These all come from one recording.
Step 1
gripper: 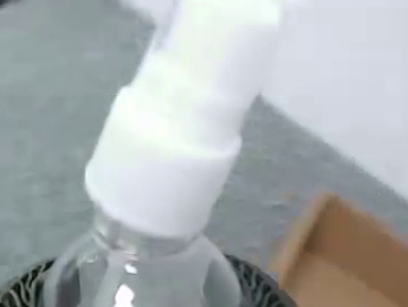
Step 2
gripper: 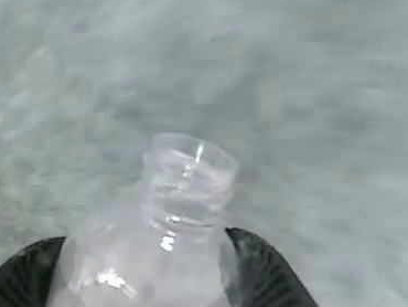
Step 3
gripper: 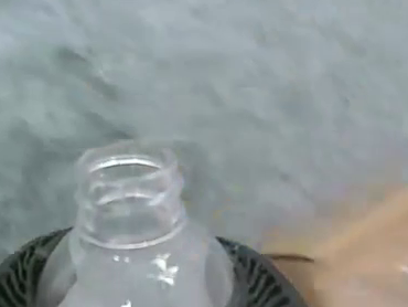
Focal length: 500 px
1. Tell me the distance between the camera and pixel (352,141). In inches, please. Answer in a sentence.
The estimated depth of pixel (352,141) from the camera is 11.7 in.
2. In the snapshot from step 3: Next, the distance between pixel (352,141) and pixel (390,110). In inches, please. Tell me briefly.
The distance separating pixel (352,141) and pixel (390,110) is roughly 1.6 in.
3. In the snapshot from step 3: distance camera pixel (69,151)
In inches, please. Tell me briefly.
The depth of pixel (69,151) is 8.8 in.
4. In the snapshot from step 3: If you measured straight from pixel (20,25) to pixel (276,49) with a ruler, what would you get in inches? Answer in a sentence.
Taking depth into account, pixel (20,25) and pixel (276,49) are 5.5 in apart.
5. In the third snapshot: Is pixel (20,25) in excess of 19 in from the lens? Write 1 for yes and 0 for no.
0
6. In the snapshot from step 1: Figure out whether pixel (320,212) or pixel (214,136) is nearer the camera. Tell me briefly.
Depth-wise, of pixel (214,136) and pixel (320,212), the nearer is pixel (214,136).
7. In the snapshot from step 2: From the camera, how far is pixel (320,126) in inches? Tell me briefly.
The image puts pixel (320,126) at a depth of 7.0 in.
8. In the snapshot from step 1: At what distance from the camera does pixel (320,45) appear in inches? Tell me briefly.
Pixel (320,45) has a depth from the camera of 18.2 in.
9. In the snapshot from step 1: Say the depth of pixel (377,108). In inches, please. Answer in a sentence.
From where the picture was taken, pixel (377,108) is about 18.0 in away.
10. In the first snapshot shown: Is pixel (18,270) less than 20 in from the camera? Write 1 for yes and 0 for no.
1
